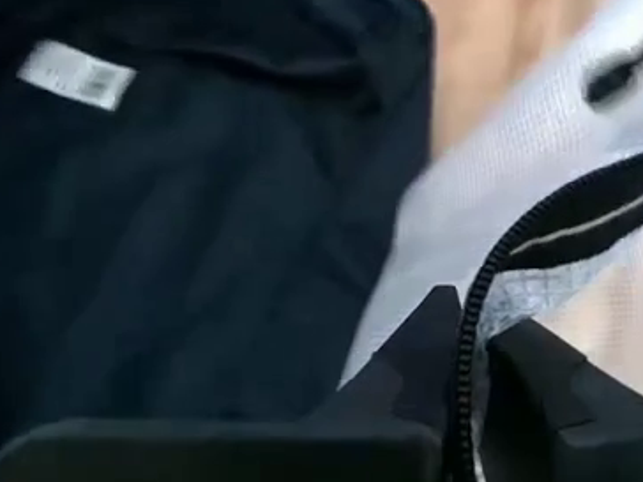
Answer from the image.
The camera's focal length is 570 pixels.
Determine the physical width of the white label at 85,78. Report lengths in inches.
1.2
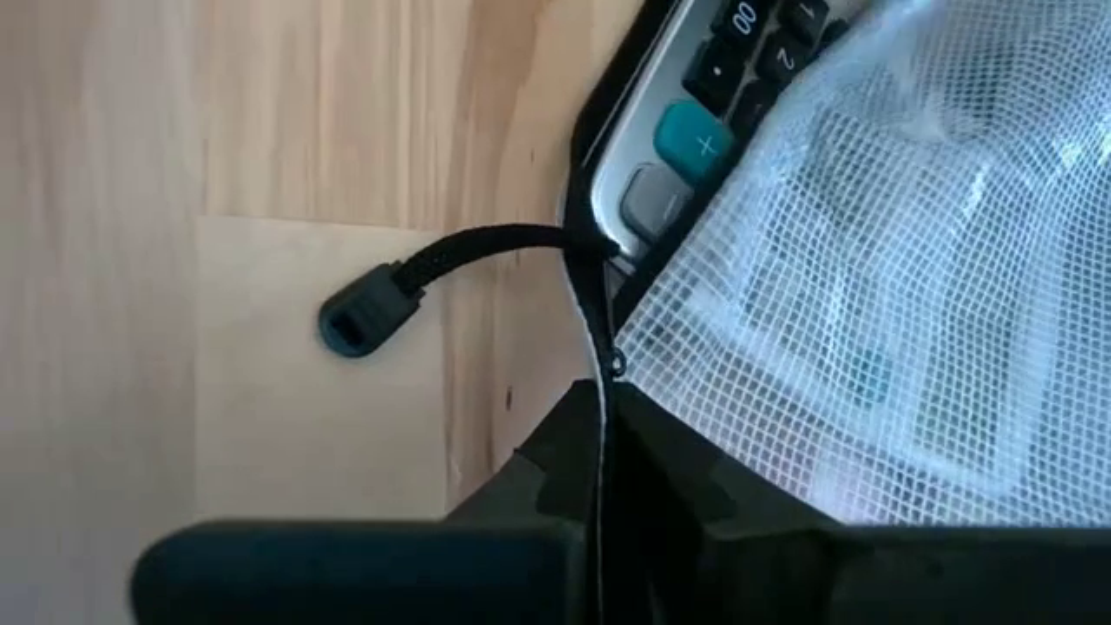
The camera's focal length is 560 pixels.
Determine the physical width of the teal key. Report lengths in inches.
0.7
